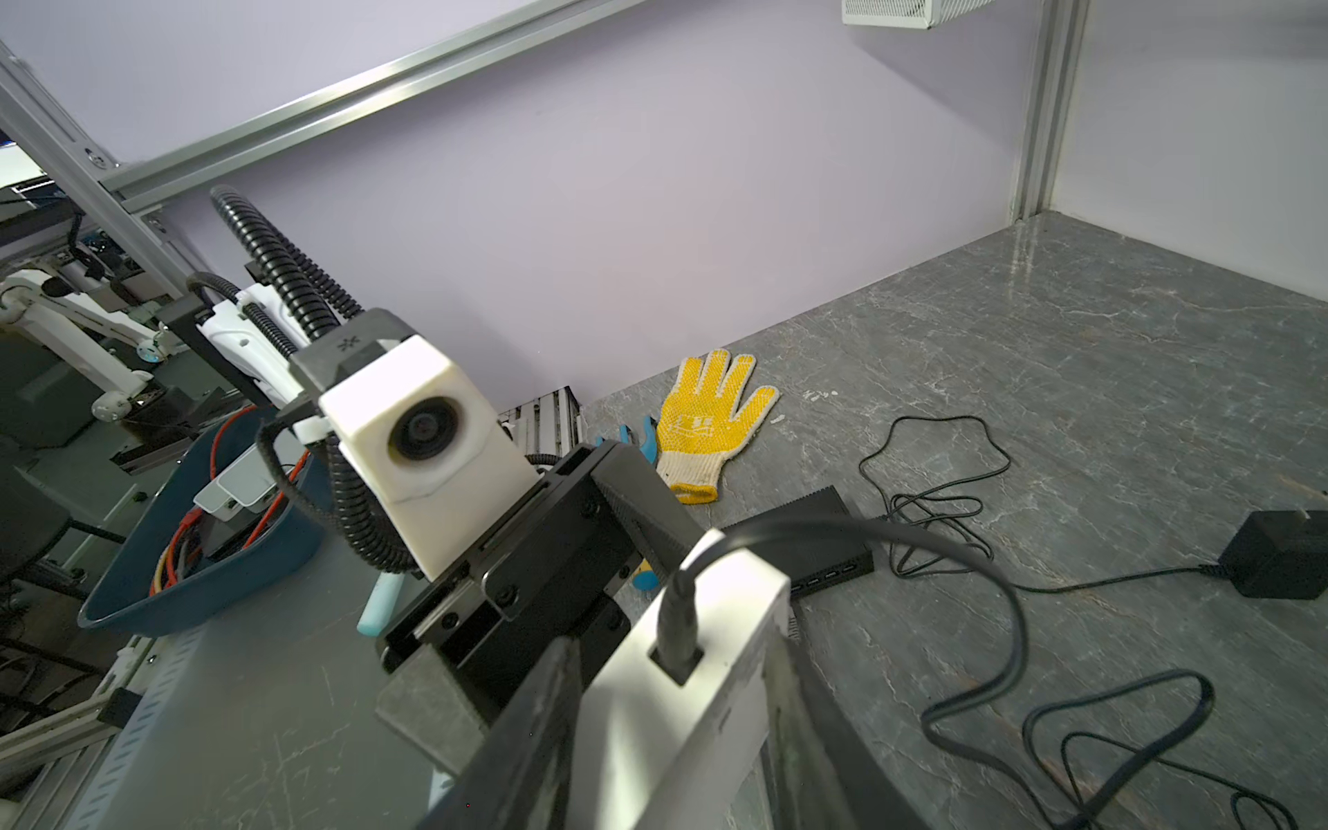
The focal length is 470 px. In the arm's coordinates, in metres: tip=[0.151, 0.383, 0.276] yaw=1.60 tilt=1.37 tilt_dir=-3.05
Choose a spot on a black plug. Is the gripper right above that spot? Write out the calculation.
Black plug: pixel (679, 611)
Where the gripper would land: (670, 671)
Offset right in the picture ≈ 0.005 m
Offset up in the picture ≈ 0.005 m
Picture right, in the arm's axes = (cos(yaw), sin(yaw)) = (cos(1.60), sin(1.60)) = (-0.029, 1.000)
Picture up, in the arm's axes = (-sin(yaw), cos(yaw)) = (-1.000, -0.029)
Move = offset right × picture right + offset up × picture up = 0.005 × (-0.029, 1.000) + 0.005 × (-1.000, -0.029) = (-0.005, 0.005) m
Target = tip + move = (0.151, 0.383) + (-0.005, 0.005) = (0.146, 0.388) m
Distance to move = √((-0.005)² + 0.005²) = 0.007 m
Lined up (within 0.02 m)? 0.007 < 0.02, so yes
